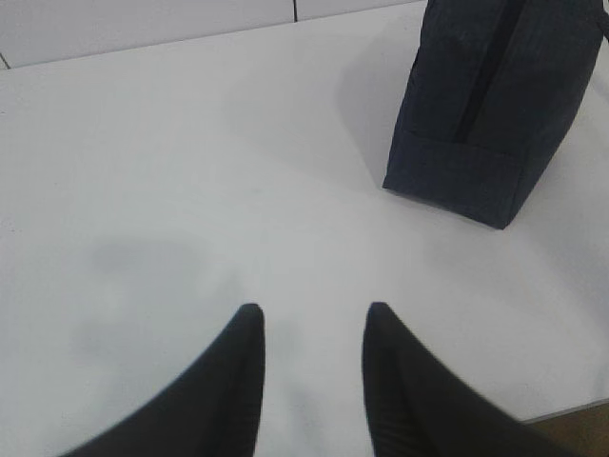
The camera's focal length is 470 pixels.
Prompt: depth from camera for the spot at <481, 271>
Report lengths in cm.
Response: 41.4 centimeters

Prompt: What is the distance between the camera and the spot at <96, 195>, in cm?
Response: 49.8 centimeters

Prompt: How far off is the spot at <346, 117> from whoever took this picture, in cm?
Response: 55.3 centimeters

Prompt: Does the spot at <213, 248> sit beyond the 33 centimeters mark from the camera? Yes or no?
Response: yes

